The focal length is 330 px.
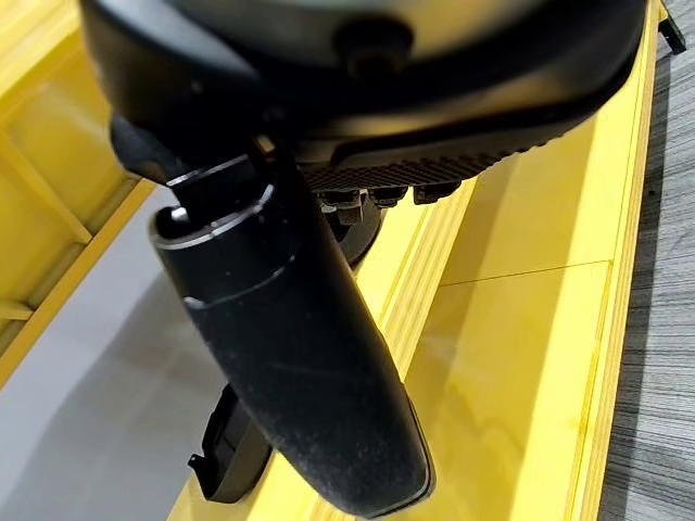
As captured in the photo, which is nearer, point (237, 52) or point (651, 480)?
point (237, 52)

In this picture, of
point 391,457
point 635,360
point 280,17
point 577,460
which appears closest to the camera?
point 280,17

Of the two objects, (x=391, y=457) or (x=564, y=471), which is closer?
(x=391, y=457)

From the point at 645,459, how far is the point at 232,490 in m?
0.719

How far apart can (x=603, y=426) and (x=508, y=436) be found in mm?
132

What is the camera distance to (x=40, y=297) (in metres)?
0.518

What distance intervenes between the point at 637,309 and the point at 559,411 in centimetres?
41.1

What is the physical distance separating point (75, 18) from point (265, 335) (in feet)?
1.201

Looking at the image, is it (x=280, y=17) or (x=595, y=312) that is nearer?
(x=280, y=17)

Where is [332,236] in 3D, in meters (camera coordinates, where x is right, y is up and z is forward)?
(-0.002, 0.007, 0.065)

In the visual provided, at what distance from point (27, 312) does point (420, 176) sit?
2.225ft

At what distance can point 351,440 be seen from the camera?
67mm

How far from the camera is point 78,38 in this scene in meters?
0.272

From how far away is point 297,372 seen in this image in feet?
0.197

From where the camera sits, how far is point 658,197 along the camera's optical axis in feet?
2.642

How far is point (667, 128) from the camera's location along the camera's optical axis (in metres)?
0.864

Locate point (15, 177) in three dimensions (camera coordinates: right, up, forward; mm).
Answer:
(-305, 85, 305)

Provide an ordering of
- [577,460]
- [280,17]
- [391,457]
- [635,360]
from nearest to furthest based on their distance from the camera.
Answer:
1. [280,17]
2. [391,457]
3. [577,460]
4. [635,360]

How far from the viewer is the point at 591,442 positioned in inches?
17.82

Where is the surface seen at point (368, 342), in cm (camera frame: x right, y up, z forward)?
(0.5, -1.5, 6.6)

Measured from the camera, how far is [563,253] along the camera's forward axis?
0.644 m

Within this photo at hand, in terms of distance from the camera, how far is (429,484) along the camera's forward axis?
3.30 inches

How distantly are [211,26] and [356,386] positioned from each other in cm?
6.2
